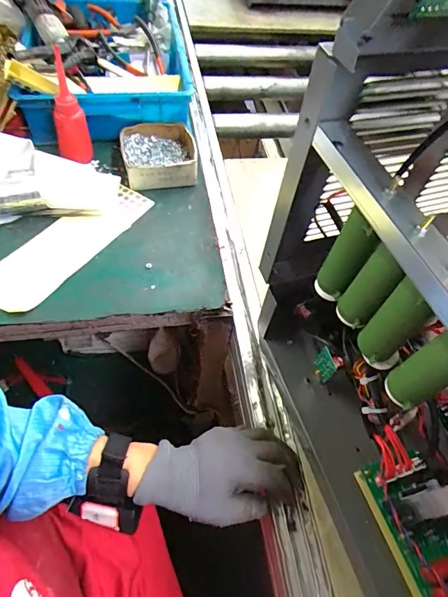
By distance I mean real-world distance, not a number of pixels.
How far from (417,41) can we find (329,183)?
127 mm

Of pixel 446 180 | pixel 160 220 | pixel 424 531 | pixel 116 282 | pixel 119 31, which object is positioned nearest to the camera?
pixel 424 531

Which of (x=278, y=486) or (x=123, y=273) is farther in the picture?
(x=123, y=273)

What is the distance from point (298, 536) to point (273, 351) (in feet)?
0.639

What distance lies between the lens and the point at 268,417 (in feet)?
1.542

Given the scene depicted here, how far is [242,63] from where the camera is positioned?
3.349 ft

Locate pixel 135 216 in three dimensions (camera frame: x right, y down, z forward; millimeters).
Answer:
(-132, -122, 600)

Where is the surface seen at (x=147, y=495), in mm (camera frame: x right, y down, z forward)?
(-69, 179, 365)

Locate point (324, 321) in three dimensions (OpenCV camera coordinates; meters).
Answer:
(0.120, 0.028, 0.478)

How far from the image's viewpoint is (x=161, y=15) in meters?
0.782

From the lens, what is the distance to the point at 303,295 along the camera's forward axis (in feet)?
1.515

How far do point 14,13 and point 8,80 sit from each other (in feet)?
0.713

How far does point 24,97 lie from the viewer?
58.2 cm

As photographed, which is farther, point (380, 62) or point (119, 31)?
point (119, 31)

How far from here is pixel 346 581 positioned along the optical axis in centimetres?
37.8

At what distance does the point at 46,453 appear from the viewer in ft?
1.124

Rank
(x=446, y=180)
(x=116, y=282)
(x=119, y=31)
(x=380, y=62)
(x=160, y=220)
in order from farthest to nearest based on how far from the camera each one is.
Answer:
(x=119, y=31) > (x=160, y=220) > (x=116, y=282) > (x=446, y=180) > (x=380, y=62)

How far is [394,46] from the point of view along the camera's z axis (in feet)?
0.879

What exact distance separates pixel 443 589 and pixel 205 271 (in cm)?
40.8

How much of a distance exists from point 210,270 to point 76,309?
179 millimetres

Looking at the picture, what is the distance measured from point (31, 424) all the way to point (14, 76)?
1.612ft

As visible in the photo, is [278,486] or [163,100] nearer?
[278,486]

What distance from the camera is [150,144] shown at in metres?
0.647
